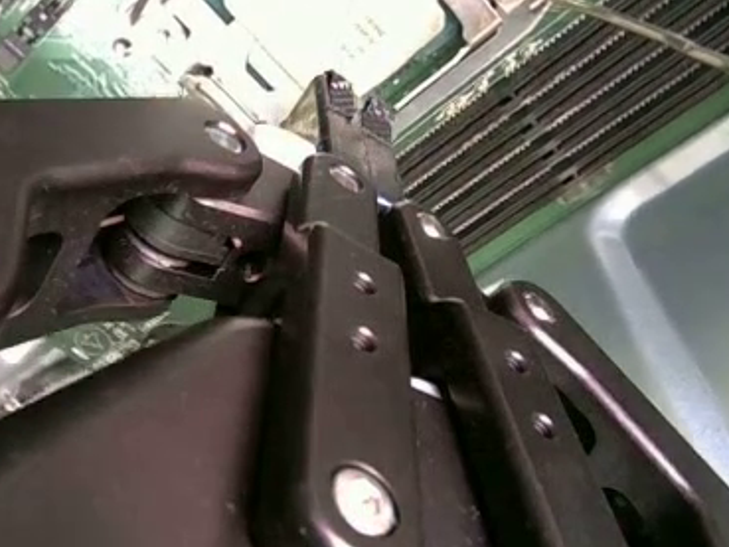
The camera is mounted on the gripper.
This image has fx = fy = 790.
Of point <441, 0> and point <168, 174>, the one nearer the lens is point <168, 174>.
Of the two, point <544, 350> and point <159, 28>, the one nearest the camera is point <544, 350>.
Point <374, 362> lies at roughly 8.9 cm from the camera.
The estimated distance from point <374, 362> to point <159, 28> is 13.4 cm.
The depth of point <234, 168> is 11.6 cm.
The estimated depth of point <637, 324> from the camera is 19.4 cm.
